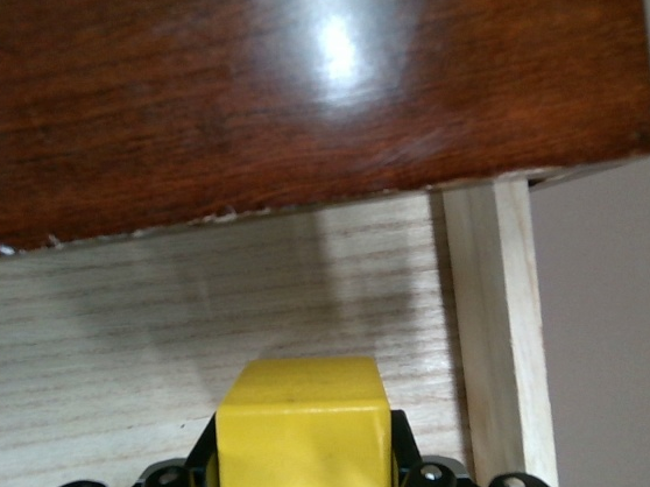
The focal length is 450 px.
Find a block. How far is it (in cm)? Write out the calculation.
Pixel: (304, 423)
Endpoints: (220, 453), (390, 450)
Span in the image = sqrt((390 - 220)**2 + (453 - 450)**2) = 170 px
True span ~ 4.8 cm
Depth = focal length * true span / span in the image = 450 * 4.8 / 170 = 12.7 cm
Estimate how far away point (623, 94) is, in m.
0.089
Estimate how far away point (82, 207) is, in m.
0.086
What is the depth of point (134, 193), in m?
0.086
